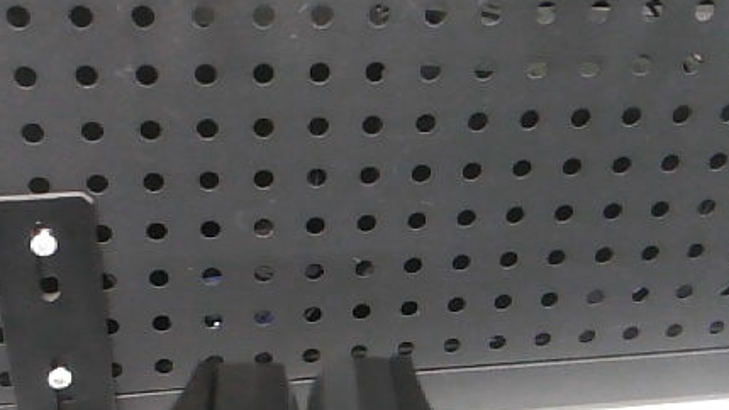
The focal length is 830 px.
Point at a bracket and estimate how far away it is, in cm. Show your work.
Position in the image: (43, 244)
Endpoints: (13, 377), (111, 368)
Span in the image = √((111 - 13)² + (377 - 368)²) = 98 px
Actual span ≈ 2.9 cm
Distance = focal length × actual span / span in the image = 830 × 2.9 / 98 = 24.6 cm
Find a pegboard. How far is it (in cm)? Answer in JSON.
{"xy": [458, 134], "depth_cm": 24.8}
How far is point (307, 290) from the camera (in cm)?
26.3
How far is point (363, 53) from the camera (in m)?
0.234
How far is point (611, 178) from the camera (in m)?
0.261
